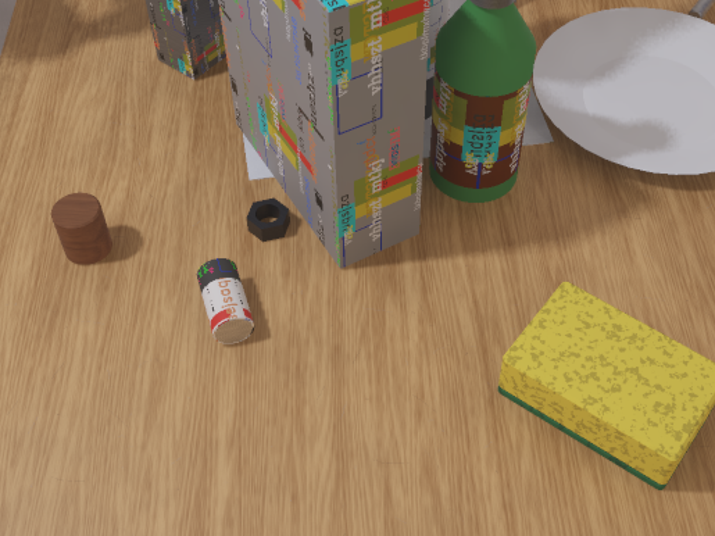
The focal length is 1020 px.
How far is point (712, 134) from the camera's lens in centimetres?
75.5

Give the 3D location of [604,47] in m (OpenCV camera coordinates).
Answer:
(0.201, -0.179, 0.812)

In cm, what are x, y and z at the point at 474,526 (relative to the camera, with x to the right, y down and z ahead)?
(6.5, 14.5, 56.7)

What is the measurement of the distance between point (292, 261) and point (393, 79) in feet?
0.538

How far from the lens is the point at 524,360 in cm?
59.0

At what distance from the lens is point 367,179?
63.0 centimetres

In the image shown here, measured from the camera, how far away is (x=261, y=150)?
738 mm

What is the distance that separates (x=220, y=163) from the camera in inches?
29.43

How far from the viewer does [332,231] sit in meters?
0.663

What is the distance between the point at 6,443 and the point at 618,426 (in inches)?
13.86

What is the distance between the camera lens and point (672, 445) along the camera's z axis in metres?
0.553

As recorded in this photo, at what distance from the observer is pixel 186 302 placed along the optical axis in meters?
0.669

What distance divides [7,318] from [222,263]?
0.140m

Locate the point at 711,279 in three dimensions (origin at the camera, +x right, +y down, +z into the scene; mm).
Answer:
(239, 8, 673)

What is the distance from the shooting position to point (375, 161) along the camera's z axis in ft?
2.039
